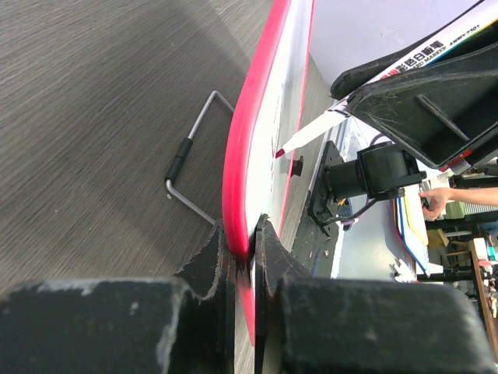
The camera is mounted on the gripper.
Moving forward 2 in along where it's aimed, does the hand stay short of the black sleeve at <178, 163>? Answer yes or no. Yes
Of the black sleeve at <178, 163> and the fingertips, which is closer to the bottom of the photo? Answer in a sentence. The fingertips are nearer the bottom of the photo than the black sleeve at <178, 163>.
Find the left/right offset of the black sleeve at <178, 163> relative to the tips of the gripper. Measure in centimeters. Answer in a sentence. Centering the tool tip on the black sleeve at <178, 163> calls for a sideways translation of 6.4 cm to the left.
